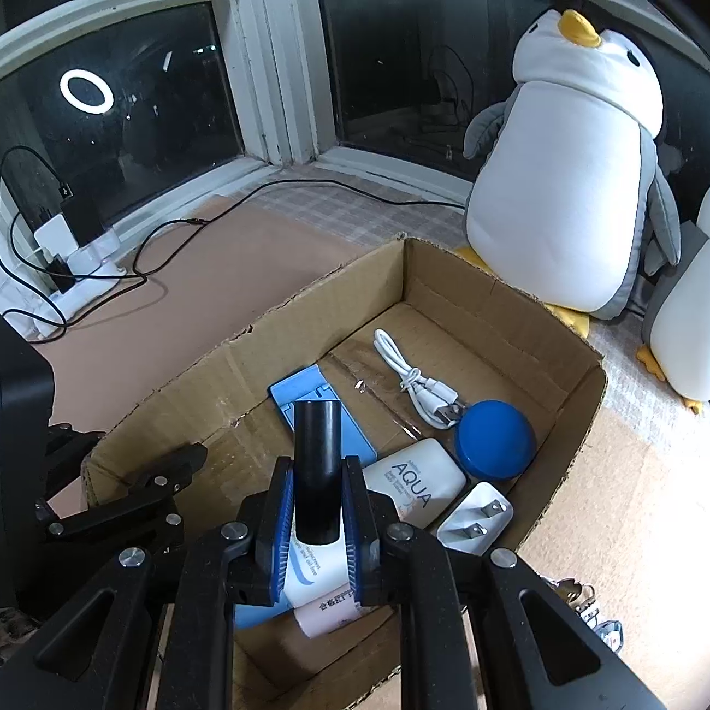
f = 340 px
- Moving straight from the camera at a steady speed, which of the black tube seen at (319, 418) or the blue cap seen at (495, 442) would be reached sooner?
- The black tube
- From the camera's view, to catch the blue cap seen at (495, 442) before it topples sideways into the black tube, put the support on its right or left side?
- Left
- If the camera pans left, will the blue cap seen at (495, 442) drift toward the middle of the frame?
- No
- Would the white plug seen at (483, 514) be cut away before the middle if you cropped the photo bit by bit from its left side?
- No
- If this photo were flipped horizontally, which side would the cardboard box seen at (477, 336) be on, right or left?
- Left
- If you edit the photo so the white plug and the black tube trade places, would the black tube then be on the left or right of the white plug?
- Right
